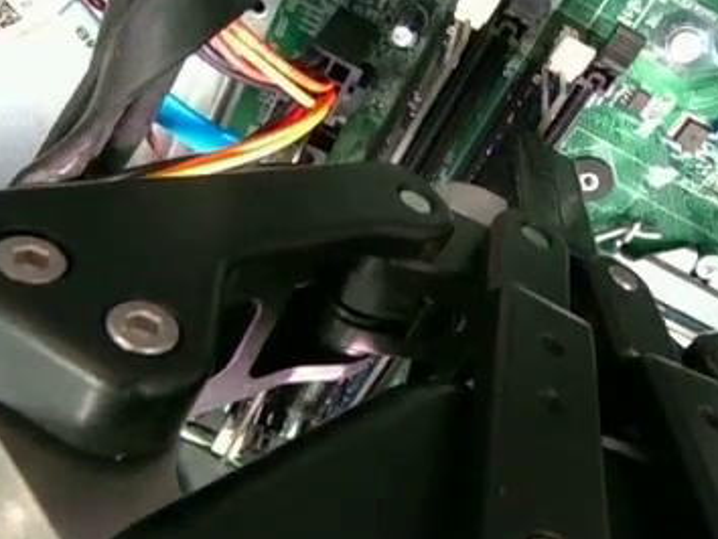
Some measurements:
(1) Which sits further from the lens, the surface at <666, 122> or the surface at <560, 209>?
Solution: The farther one is the surface at <666, 122>.
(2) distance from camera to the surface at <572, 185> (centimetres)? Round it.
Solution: Roughly 15 centimetres from the viewpoint.
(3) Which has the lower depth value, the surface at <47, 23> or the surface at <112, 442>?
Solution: Going with the surface at <112, 442>.
